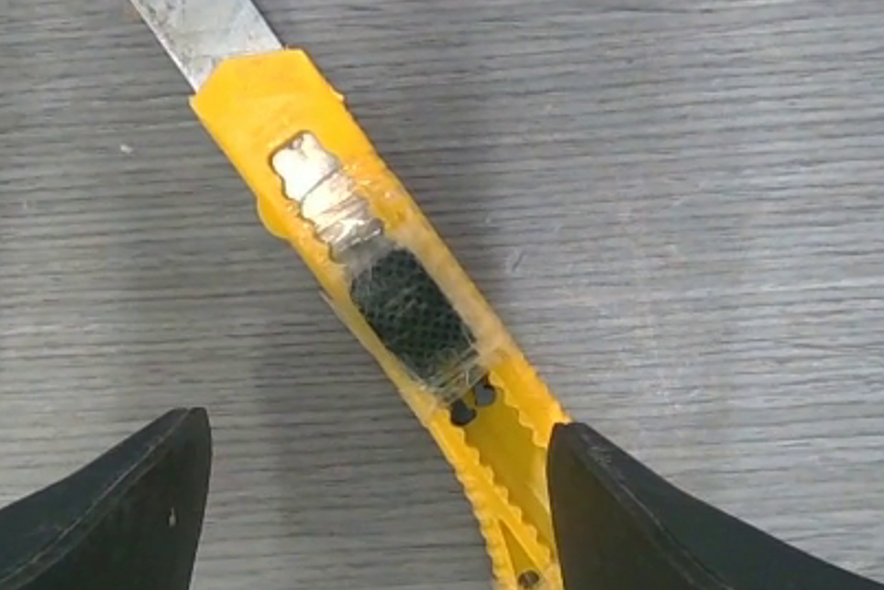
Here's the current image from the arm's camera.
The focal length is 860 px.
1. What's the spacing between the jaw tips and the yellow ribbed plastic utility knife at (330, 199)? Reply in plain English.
The Euclidean distance from the gripper fingertips to the yellow ribbed plastic utility knife is 43mm.
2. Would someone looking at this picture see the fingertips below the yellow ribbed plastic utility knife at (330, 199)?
Yes.
